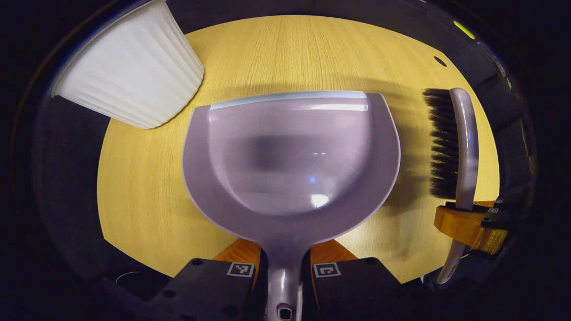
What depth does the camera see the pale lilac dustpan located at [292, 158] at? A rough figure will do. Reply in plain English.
The range from the camera to the pale lilac dustpan located at [292, 158] is 0.13 m.
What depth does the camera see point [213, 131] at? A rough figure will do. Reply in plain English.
The range from the camera to point [213, 131] is 0.13 m.
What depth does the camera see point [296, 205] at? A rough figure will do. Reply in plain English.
The range from the camera to point [296, 205] is 0.12 m.
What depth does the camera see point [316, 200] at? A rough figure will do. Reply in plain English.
The range from the camera to point [316, 200] is 0.12 m.
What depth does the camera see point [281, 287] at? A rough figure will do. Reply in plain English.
The range from the camera to point [281, 287] is 0.08 m.
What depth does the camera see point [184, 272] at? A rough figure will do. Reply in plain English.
The range from the camera to point [184, 272] is 0.05 m.
